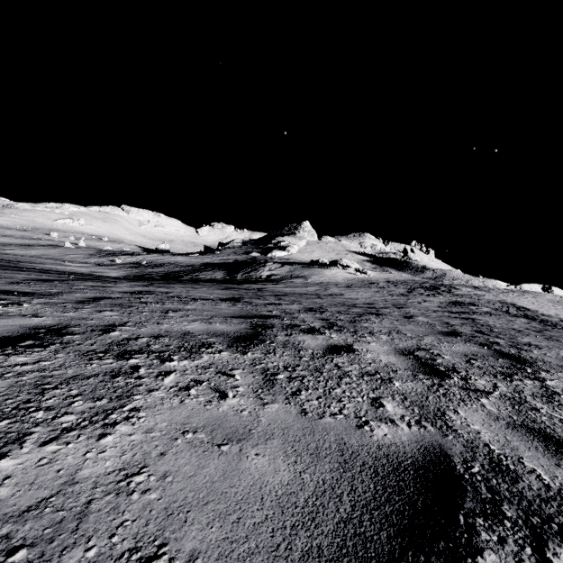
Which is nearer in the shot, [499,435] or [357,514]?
[357,514]

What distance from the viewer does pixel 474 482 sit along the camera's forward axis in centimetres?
141

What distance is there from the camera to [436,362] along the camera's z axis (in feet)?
11.8

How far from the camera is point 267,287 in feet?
56.2

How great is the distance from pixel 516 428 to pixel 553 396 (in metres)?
1.31

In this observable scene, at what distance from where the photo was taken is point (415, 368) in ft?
10.5

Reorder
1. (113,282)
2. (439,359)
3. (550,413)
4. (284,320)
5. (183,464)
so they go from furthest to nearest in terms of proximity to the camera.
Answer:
(113,282) > (284,320) > (439,359) > (550,413) > (183,464)

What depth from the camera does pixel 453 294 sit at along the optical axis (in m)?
24.0

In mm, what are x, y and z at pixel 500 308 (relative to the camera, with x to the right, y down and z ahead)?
(14045, 1764, 18530)

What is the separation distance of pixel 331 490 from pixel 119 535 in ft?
2.60

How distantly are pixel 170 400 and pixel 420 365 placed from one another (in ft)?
9.21

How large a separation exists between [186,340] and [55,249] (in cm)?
5820

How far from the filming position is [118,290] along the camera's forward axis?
6354mm

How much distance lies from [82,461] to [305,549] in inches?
37.0

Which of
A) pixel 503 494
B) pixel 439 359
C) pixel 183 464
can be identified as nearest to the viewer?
pixel 183 464

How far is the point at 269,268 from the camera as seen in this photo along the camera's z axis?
32.1m

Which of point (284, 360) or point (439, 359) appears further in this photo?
point (439, 359)

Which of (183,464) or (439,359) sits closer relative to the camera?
(183,464)

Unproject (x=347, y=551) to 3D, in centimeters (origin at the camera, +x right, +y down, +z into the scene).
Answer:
(22, 90, 96)

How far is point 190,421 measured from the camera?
1588 millimetres

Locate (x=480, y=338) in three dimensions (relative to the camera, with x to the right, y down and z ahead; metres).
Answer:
(4.18, 1.20, 6.06)

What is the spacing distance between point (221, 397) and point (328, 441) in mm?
740

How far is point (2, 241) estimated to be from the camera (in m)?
54.6
